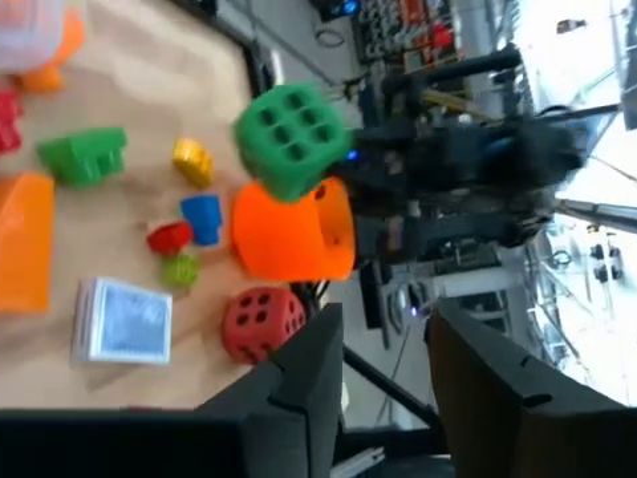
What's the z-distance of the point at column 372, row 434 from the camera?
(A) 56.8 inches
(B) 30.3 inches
B
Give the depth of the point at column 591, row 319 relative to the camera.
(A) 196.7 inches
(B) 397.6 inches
A
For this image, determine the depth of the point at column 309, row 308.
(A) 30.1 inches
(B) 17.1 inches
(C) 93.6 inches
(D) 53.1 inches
A
